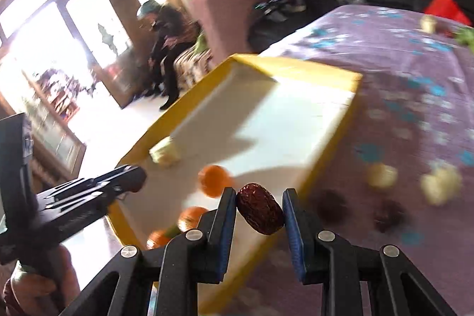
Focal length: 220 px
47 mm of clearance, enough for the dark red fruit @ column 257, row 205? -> yes
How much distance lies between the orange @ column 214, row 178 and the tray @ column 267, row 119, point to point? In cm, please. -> 11.3 cm
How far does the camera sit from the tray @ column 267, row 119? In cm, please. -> 28.4 cm
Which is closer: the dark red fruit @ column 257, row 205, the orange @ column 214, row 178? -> the dark red fruit
